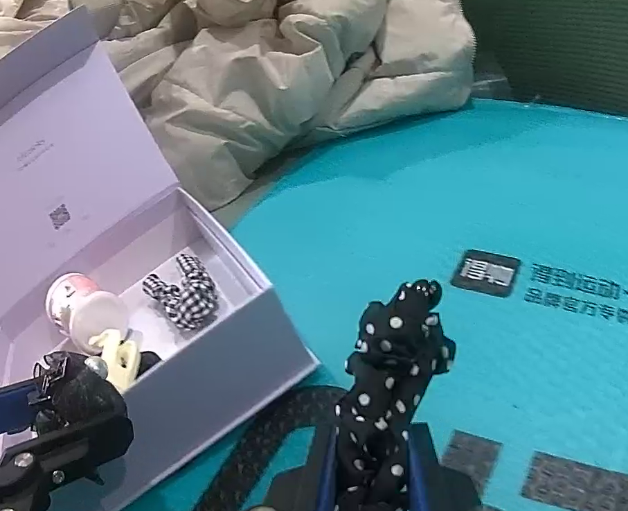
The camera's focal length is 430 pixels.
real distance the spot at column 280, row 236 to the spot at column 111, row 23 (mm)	341
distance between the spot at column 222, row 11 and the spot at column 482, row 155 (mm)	305
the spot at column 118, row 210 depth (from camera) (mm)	358
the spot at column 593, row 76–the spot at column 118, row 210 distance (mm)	527
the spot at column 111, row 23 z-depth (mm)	407
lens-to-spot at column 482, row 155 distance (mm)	368
